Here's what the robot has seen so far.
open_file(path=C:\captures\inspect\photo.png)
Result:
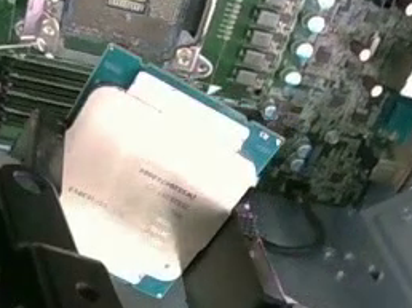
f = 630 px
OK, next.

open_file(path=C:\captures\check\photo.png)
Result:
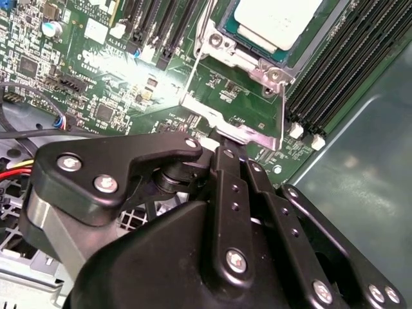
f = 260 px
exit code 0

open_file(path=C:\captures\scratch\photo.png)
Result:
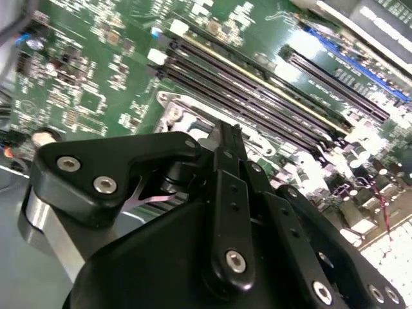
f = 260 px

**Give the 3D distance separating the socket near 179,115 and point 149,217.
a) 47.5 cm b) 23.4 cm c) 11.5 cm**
c

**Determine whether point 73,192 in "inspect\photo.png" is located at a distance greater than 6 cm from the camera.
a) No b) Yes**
b

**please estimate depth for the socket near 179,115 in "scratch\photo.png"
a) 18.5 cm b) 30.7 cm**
a

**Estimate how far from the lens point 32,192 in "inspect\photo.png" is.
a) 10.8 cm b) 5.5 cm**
a

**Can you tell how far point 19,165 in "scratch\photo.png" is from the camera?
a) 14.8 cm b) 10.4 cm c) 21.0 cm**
c

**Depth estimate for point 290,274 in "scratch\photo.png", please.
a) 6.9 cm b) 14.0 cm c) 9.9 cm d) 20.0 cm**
a

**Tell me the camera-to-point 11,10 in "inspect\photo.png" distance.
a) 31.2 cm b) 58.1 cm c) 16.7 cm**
a

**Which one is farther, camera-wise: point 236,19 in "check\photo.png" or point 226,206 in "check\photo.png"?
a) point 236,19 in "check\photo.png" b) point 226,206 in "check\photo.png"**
a

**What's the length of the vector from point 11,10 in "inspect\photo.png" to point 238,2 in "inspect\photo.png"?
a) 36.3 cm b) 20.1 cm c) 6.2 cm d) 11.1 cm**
d

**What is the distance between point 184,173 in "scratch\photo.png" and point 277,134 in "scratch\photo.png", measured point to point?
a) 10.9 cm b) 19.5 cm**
a

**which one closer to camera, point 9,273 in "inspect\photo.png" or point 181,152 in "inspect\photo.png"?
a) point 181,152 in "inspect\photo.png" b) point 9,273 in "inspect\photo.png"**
b

